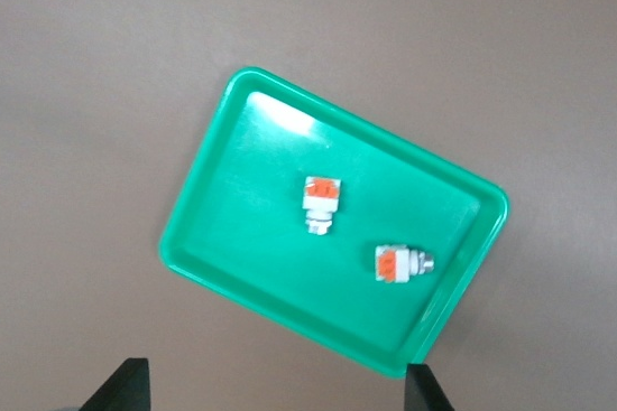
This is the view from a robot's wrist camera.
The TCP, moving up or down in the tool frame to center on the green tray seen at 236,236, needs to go 0.6 inches up.
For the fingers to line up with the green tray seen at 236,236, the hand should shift 2.9 inches left.
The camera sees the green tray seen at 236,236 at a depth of 20.6 inches.
